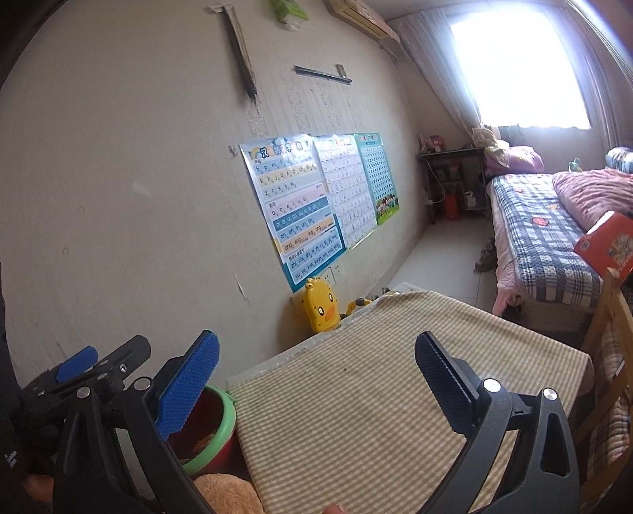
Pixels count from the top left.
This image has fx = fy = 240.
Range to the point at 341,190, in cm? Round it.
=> 115 centimeters.
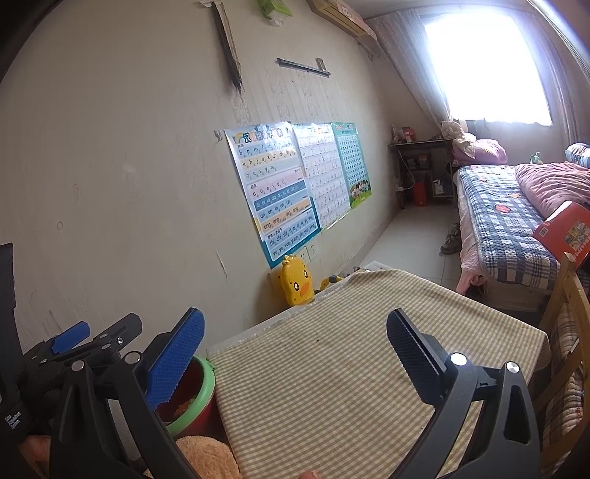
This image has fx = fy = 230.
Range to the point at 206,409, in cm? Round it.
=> 31 centimeters.
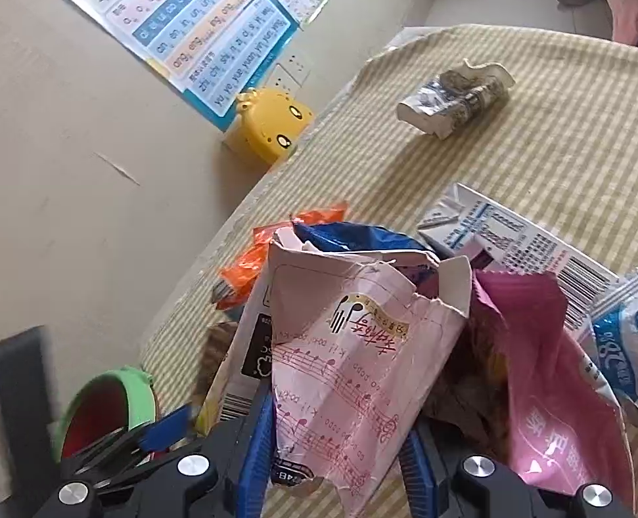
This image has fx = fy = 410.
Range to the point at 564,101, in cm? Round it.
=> 26 centimeters.
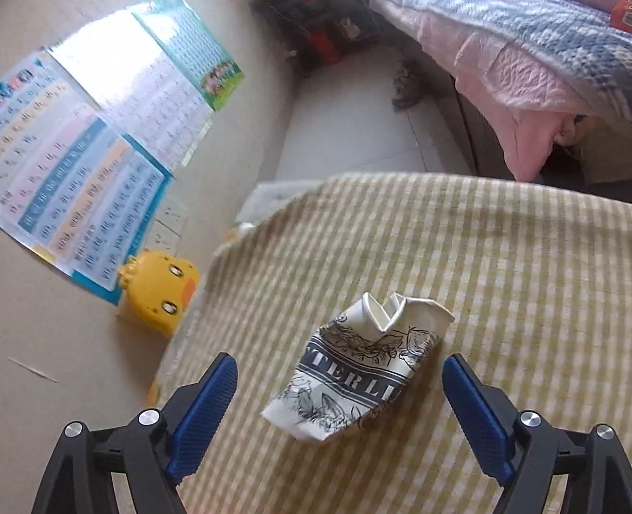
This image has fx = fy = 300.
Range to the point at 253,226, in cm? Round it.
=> 27 centimeters.
